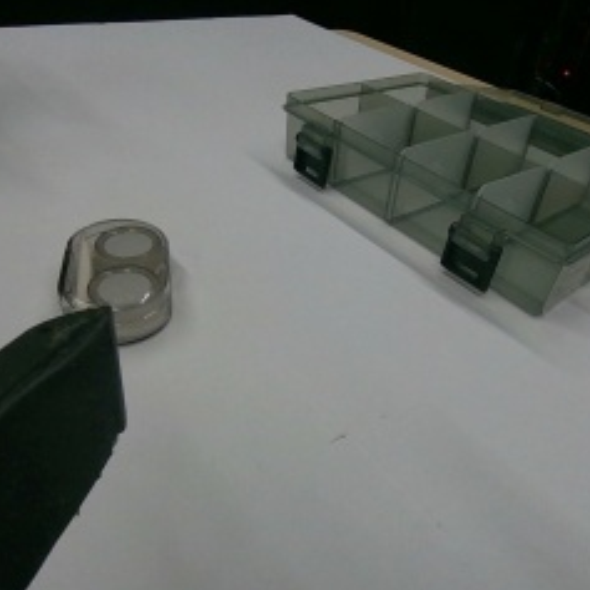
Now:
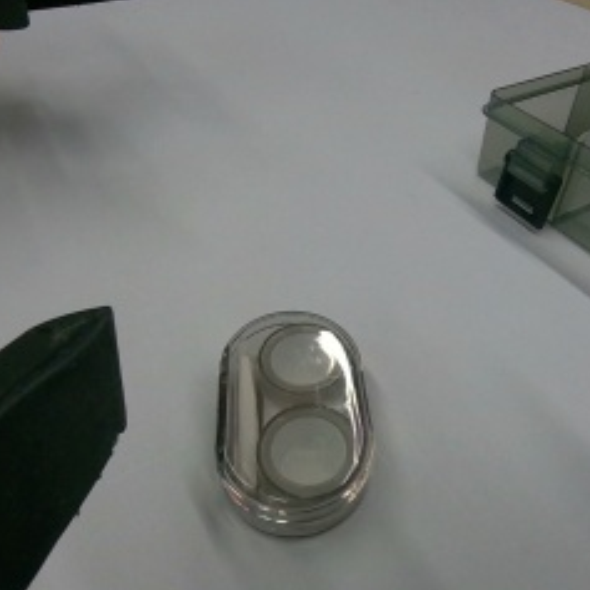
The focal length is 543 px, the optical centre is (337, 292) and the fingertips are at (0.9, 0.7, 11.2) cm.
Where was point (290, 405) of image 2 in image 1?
[115, 266]
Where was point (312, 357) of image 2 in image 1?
[136, 243]
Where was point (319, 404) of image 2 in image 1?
[137, 266]
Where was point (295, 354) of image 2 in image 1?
[123, 242]
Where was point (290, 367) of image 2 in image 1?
[118, 248]
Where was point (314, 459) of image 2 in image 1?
[129, 293]
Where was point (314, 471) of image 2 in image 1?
[128, 298]
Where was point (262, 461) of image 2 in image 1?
[91, 293]
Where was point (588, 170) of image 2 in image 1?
[350, 143]
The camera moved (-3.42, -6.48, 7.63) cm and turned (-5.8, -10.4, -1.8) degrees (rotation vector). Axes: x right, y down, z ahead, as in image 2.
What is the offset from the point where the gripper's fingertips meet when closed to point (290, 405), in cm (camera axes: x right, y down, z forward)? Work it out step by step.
Match in image 1: (115, 266)
Lens distortion: small
With the camera's turn undone = (115, 266) rotated by (5.8, 10.4, 1.8) degrees = (223, 208)
Shift in y = 208 - 405 = -197 px
Pixels from centre = 208 - 292 = -84 px
Depth = (focal length · move down - pixels from centre · move ahead) / shift = (543 · (-6.48) - (-84) · 7.63) / (-197) = (-3518.64 - (-640.92)) / (-197) = -2877.72 / (-197) = 14.6 cm
Right of the camera = (x - centre x) · depth / focal length = (290 - 337) · 14.6 / 543 = -1.3 cm
Down from the camera = (y - centre y) · depth / focal length = (405 - 292) · 14.6 / 543 = 3.0 cm
From the fingertips = (right, down, depth) - fingertips = (-1.3, 3.0, 14.6) - (0.9, 0.7, 11.2) = (-2.2, 2.3, 3.4) cm
Would closing now pinch that exact spot? no
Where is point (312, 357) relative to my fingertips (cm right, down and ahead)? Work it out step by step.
Match in image 1: (136, 243)
Lens distortion: small
With the camera's turn undone = (136, 243) rotated by (5.8, 10.4, 1.8) degrees = (243, 186)
Shift in y = 186 - 357 = -171 px
Pixels from centre = 186 - 292 = -106 px
Depth = (focal length · move down - pixels from centre · move ahead) / shift = (543 · (-6.48) - (-106) · 7.63) / (-171) = (-3518.64 - (-808.78)) / (-171) = -2709.86 / (-171) = 15.8 cm
Right of the camera = (x - centre x) · depth / focal length = (312 - 337) · 15.8 / 543 = -0.7 cm
Down from the camera = (y - centre y) · depth / focal length = (357 - 292) · 15.8 / 543 = 1.9 cm
From the fingertips = (right, down, depth) - fingertips = (-0.7, 1.9, 15.8) - (0.9, 0.7, 11.2) = (-1.6, 1.2, 4.6) cm
Would closing now pinch that exact spot? no
